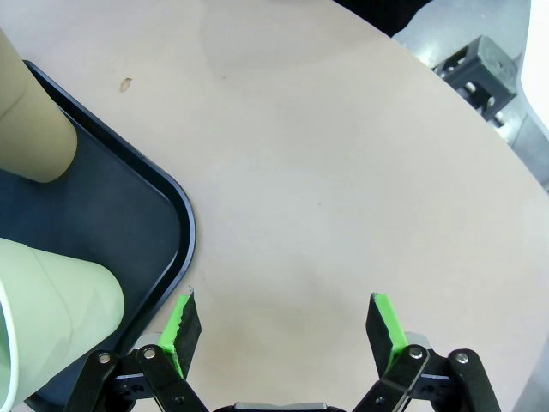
Camera-to-spot at pixel (x=51, y=69) range?
Answer:
254 mm
What distance is the spot at pixel (x=239, y=15) from the camera at?
Answer:
289 mm
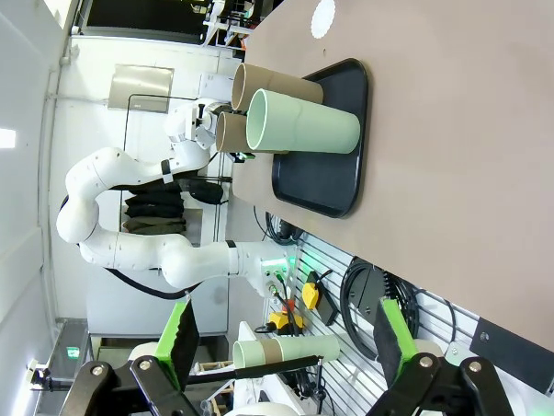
Camera-to-spot at pixel (x=227, y=270) range?
Answer:
1003 mm
What distance is the spot at pixel (x=27, y=328) from the camera at?
Answer:
2771 mm
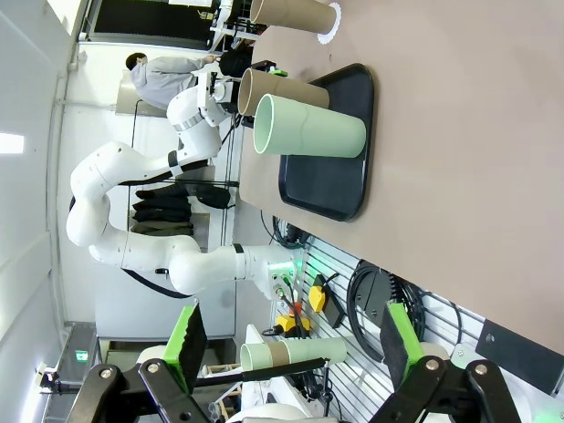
Camera-to-spot at pixel (x=261, y=281) range?
Answer:
1012 mm
What distance is the spot at pixel (x=347, y=264) from the camera at?
Answer:
784 mm
